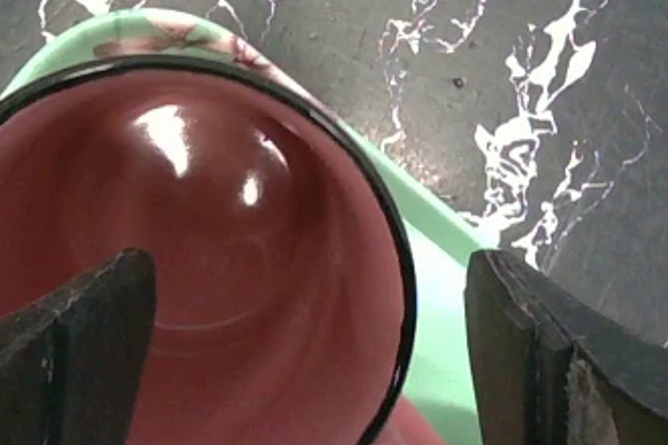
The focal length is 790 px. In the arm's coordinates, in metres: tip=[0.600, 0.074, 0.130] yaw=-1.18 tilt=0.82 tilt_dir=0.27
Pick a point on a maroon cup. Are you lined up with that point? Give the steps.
Maroon cup: at (210, 186)
Where the gripper would land if lowered vertically: (287, 225)
Offset right in the image ≈ -0.019 m
Offset up in the image ≈ 0.010 m
Image right, in the arm's axes = (cos(yaw), sin(yaw)) = (cos(-1.18), sin(-1.18)) = (0.381, -0.925)
Image up, in the arm's axes = (-sin(yaw), cos(yaw)) = (0.925, 0.381)
Move = offset right × image right + offset up × image up = -0.019 × (0.381, -0.925) + 0.010 × (0.925, 0.381) = (0.002, 0.021) m
Goal = tip + move = (0.600, 0.074) + (0.002, 0.021) = (0.602, 0.095) m
Distance to move = √(0.002² + 0.021²) = 0.021 m
Lined up (within 0.02 m)? 0.021 ≥ 0.02, so no
